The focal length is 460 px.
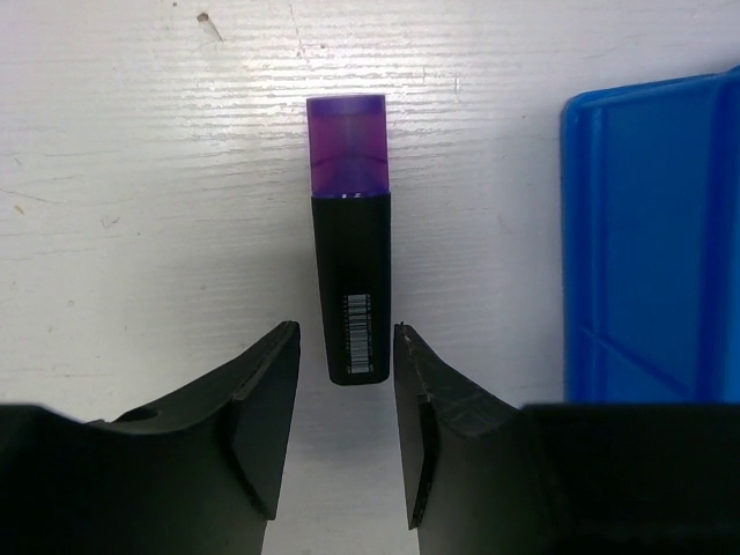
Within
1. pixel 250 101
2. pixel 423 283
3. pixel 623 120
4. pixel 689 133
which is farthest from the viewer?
pixel 423 283

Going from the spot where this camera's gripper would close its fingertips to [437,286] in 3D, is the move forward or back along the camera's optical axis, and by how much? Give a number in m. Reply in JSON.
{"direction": "forward", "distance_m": 0.030}

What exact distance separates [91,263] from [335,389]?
0.348 feet

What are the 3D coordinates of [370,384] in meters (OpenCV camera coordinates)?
(0.004, 0.040, 0.179)

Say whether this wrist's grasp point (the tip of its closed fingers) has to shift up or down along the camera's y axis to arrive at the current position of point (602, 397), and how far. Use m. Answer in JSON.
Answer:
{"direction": "down", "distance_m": 0.027}

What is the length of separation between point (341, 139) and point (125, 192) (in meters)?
0.081

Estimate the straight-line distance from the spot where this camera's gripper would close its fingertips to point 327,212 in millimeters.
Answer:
41

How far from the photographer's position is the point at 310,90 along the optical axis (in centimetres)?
15.7

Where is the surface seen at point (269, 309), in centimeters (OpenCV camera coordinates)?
(-3.6, 1.1, 17.8)

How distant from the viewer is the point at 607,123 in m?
0.141

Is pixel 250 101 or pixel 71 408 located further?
pixel 71 408

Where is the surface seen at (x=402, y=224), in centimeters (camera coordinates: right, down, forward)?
(1.6, -2.2, 17.2)

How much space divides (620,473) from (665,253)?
0.375 ft

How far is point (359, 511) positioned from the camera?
0.680 ft

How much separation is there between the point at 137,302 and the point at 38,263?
0.123 feet

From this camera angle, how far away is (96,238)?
166mm

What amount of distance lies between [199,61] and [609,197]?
143 millimetres

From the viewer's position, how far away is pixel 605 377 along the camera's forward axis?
167mm

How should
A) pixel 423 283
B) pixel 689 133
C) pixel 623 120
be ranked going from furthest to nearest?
pixel 423 283 > pixel 623 120 > pixel 689 133

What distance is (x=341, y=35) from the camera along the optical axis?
153mm

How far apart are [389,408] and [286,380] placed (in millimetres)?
79

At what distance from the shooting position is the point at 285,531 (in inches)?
8.18

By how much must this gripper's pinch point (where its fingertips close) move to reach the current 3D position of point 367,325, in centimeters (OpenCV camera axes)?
(0.8, -0.1, 1.8)

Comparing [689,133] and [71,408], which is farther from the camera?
[71,408]

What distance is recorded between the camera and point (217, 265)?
172 millimetres

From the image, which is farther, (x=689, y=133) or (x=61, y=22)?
(x=61, y=22)

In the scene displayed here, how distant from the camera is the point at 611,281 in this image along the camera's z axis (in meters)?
0.152
